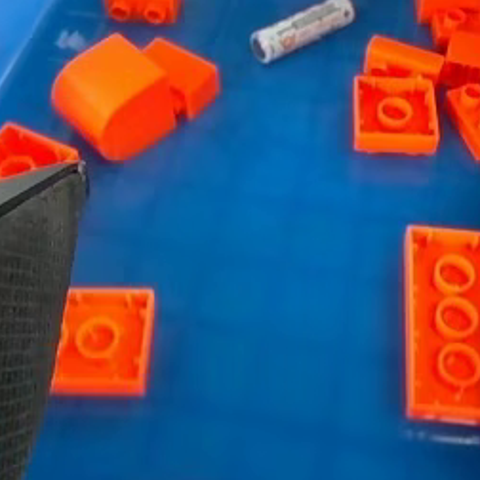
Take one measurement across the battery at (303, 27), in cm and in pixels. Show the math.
Physical size: about 4.5 cm
Endpoints: (253, 51), (352, 5)
Size in pixels = sqrt((352 - 253)^2 + (51 - 5)^2) = 109 px
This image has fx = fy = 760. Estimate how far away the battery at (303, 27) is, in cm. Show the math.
Distance = focal length * physical size / size in pixels = 760 * 4.5 / 109 = 31.4 cm
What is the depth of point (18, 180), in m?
0.091
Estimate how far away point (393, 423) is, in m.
0.208
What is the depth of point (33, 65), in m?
0.297
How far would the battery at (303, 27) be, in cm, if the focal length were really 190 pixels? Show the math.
Distance = focal length * physical size / size in pixels = 190 * 4.5 / 109 = 7.8 cm
